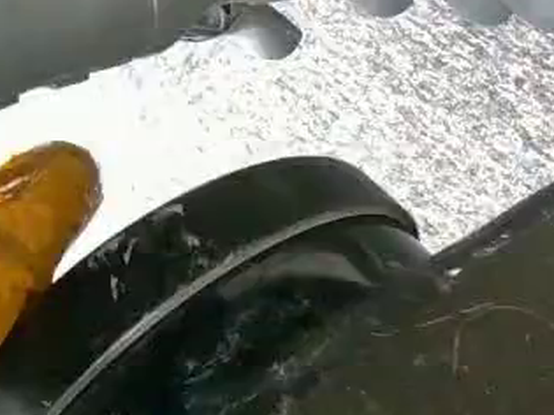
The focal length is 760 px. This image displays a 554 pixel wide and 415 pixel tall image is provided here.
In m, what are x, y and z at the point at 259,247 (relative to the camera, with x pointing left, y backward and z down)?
(0.002, -0.121, 0.006)

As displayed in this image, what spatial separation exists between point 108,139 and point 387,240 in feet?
2.608

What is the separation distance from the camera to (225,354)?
0.111 meters

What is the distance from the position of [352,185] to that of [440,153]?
0.502 metres

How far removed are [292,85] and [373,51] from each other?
0.311 feet

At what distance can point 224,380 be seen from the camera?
4.28 inches

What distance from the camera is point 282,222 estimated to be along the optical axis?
12.6 centimetres

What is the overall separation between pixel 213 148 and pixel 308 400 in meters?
0.705

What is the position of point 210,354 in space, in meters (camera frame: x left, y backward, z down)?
(0.009, -0.112, 0.021)

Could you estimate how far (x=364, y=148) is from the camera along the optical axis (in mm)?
678

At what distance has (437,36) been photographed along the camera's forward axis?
0.624 metres

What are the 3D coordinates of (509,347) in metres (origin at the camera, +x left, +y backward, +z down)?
(-0.034, -0.108, 0.021)

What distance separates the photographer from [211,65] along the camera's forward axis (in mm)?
792

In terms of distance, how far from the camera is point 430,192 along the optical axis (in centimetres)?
63.8

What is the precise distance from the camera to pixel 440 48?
62.2 cm

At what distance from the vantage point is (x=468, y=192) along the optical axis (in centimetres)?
61.5
